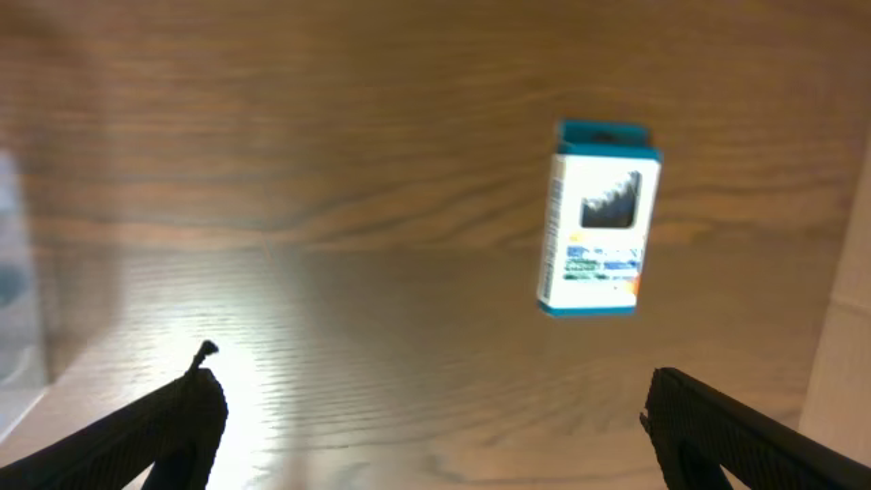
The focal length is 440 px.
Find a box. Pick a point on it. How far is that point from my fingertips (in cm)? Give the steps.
Where the fingertips would meet: pixel (430, 405), depth ~ 9.5 cm
Box: pixel (606, 161), depth ~ 32.2 cm
Forward = object depth - fingertip depth = 32.2 - 9.5 = 22.7 cm
Right of the fingertips ~ 12.8 cm
Down from the fingertips ~ -9.4 cm
Total distance = sqrt(forward**2 + right**2 + down**2) = sqrt(22.7**2 + 12.8**2 + (-9.4)**2) = 27.7 cm
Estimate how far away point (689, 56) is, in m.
0.341
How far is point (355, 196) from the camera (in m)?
0.309
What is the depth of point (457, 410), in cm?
36.7
